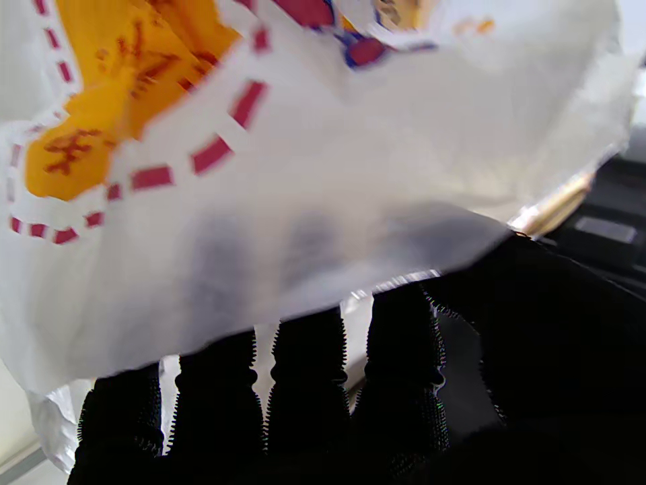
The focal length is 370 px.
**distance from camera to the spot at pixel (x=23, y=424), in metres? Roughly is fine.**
0.38

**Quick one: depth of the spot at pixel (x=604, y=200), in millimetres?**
3253

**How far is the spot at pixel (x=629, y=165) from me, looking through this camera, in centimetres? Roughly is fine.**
330

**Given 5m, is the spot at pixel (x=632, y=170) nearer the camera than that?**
Yes

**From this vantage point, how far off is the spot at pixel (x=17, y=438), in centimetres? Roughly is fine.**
38

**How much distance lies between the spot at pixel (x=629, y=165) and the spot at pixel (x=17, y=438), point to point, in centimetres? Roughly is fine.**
429

